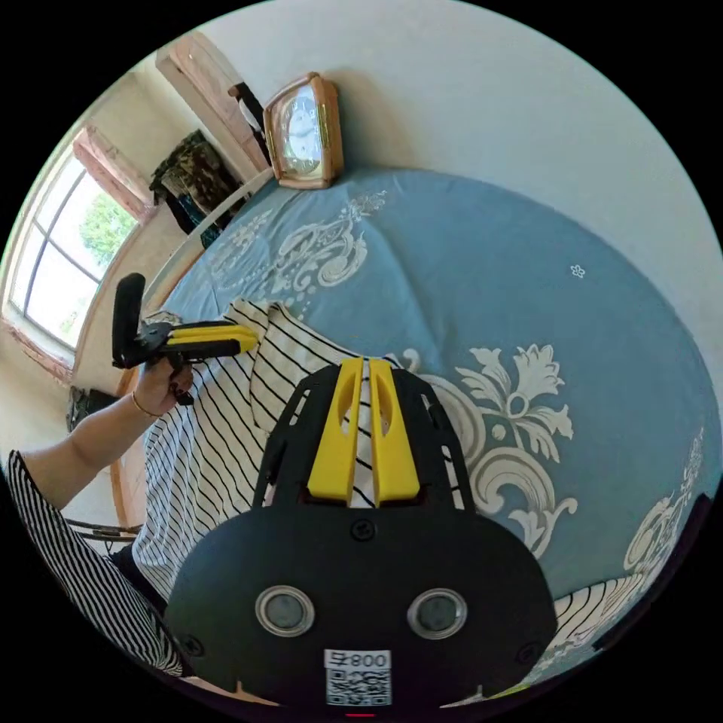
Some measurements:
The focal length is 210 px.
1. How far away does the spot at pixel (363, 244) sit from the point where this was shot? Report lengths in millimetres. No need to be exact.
about 345 mm
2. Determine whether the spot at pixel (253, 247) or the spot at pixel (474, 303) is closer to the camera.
the spot at pixel (474, 303)
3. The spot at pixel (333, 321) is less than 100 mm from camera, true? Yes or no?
no
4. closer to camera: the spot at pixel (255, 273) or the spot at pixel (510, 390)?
the spot at pixel (510, 390)
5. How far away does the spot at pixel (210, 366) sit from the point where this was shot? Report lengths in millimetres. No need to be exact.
about 363 mm
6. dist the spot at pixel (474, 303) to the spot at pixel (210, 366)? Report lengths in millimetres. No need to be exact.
about 470 mm
